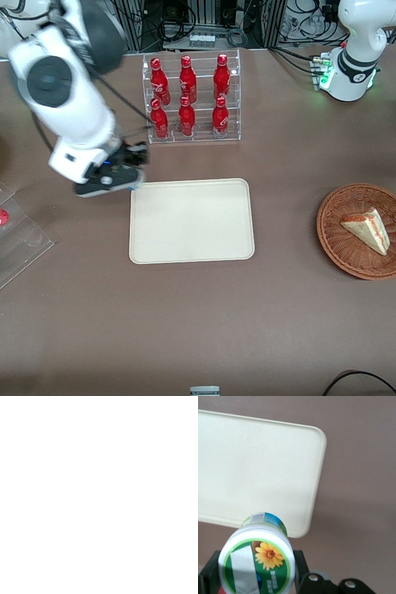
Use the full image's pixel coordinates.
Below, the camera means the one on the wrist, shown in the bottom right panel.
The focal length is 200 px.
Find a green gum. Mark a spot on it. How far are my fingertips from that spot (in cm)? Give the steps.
Where the fingertips would meet: pixel (259, 557), depth ~ 15.5 cm
Green gum: pixel (257, 564), depth ~ 13.3 cm
Forward = object depth - fingertip depth = 13.3 - 15.5 = -2.2 cm
Right of the fingertips ~ 0.0 cm
Down from the fingertips ~ -0.3 cm
Distance = sqrt(forward**2 + right**2 + down**2) = sqrt((-2.2)**2 + 0.0**2 + (-0.3)**2) = 2.2 cm
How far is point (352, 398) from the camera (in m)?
0.427
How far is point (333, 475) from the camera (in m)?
0.466
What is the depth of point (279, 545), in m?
0.132
